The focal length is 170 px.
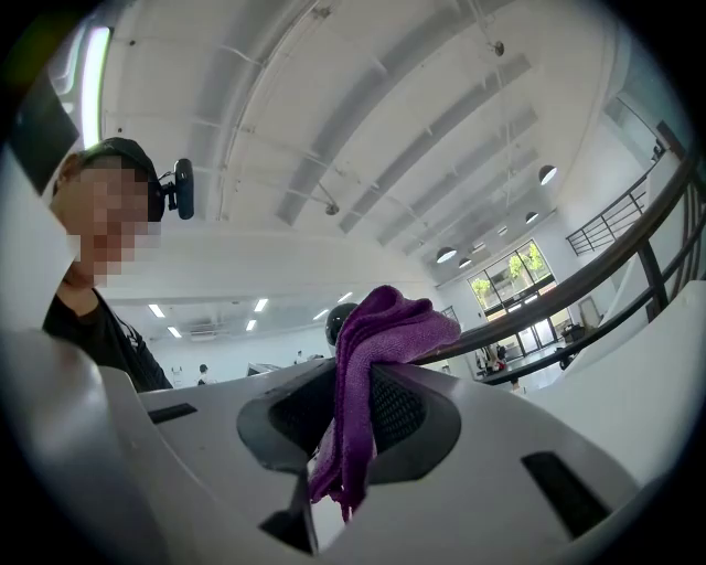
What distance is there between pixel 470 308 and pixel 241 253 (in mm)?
8526

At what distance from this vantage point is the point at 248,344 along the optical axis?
19.792 ft

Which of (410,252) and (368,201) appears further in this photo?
(410,252)

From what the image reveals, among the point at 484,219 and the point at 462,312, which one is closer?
the point at 484,219

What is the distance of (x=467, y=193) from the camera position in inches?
163.07

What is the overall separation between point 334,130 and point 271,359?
753.5 centimetres

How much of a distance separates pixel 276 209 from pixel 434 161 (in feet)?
11.505

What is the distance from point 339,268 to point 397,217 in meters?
2.349

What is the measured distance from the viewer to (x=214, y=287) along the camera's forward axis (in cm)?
197.5

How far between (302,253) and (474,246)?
6.422 metres

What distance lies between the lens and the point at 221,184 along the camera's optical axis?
5.695ft

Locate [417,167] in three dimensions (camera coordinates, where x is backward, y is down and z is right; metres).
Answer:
(-3.092, -2.459, 1.420)

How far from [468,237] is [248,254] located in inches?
291.44

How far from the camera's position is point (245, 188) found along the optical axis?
2.140 meters

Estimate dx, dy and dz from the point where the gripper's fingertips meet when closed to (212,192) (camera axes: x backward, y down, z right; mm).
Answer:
(-1649, -1272, -1943)

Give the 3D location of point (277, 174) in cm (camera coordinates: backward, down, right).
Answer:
(-223.8, -165.2, -117.6)

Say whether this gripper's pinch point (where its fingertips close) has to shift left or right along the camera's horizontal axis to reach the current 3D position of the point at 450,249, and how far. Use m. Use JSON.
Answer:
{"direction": "right", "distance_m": 2.429}

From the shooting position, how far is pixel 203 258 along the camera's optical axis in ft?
6.525

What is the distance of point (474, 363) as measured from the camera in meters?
6.596

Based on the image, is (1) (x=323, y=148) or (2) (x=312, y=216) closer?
(1) (x=323, y=148)

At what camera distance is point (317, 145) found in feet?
6.798

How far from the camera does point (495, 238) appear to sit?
5.277 meters

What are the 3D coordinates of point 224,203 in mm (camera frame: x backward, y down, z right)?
(-2006, -1144, -1913)

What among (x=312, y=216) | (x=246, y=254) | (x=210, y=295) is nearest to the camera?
(x=210, y=295)

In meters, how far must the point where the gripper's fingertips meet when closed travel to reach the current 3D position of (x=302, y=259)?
3.277

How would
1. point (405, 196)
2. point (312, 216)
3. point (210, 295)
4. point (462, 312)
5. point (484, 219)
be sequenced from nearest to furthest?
point (210, 295), point (312, 216), point (405, 196), point (484, 219), point (462, 312)

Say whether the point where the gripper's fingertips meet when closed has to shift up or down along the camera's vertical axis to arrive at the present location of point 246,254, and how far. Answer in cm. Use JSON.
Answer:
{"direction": "up", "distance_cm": 47.7}
